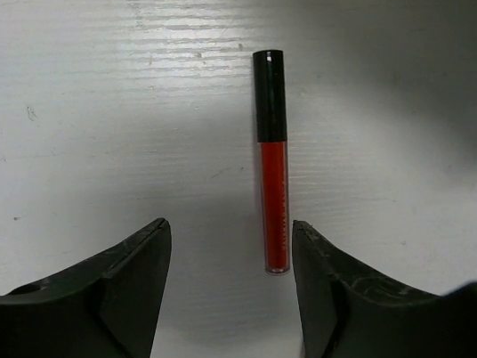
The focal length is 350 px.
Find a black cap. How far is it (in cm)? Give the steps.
Pixel: (268, 67)
Edges: (267, 50), (272, 141)
Size in pixels = sqrt((272 - 267)^2 + (141 - 50)^2) = 91 px
Real size ≈ 3.8 cm
Depth = focal length * real size / size in pixels = 350 * 3.8 / 91 = 14.6 cm
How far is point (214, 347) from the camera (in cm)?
19.3
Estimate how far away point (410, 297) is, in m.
0.068
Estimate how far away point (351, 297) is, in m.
0.067
